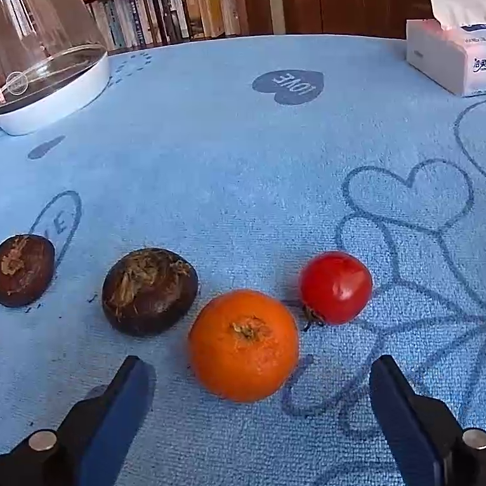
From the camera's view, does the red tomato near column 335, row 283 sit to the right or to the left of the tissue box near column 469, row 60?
left
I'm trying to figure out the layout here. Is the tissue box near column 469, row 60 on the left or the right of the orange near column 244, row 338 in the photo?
right
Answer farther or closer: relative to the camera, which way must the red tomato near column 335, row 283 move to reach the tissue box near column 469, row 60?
farther
